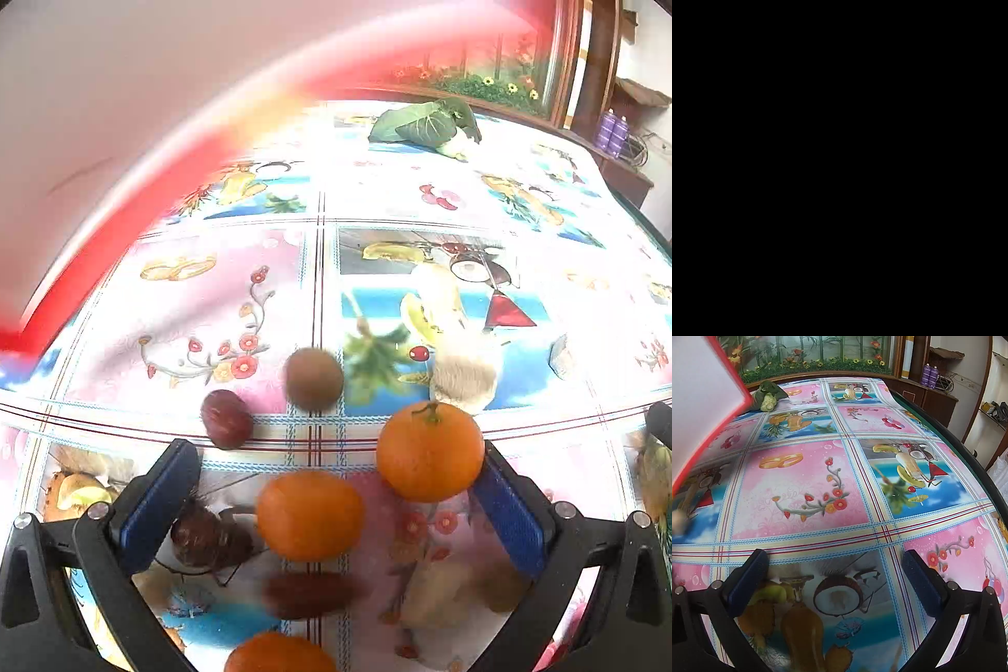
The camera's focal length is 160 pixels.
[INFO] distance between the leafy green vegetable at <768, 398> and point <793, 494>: 10.7 in
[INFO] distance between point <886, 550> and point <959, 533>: 3.4 in
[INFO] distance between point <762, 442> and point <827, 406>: 6.8 in
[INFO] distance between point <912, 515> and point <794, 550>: 4.2 in
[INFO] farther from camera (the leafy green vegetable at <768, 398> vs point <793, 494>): The leafy green vegetable at <768, 398>
